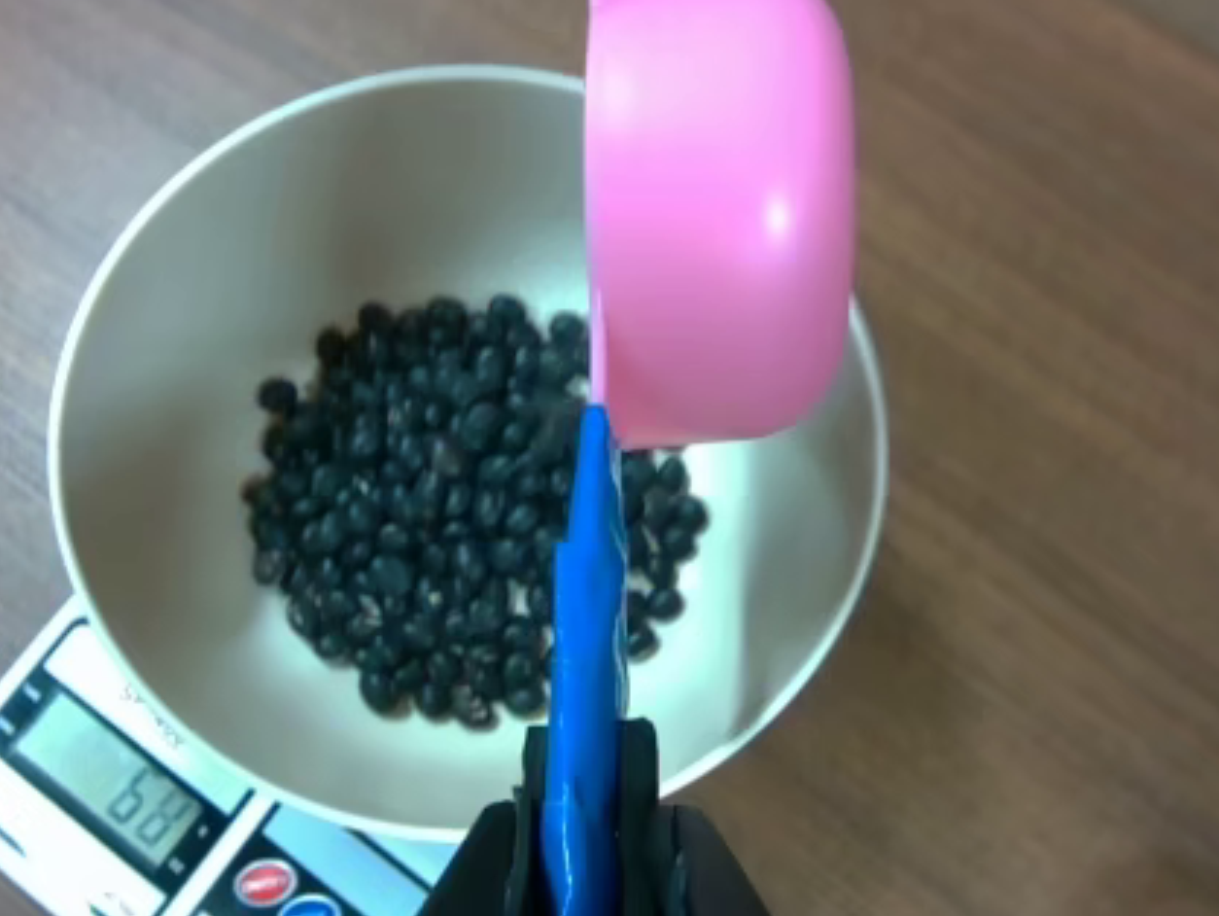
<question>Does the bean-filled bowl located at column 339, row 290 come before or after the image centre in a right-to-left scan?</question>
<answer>after</answer>
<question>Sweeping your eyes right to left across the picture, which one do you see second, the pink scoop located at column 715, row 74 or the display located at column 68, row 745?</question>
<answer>the display</answer>
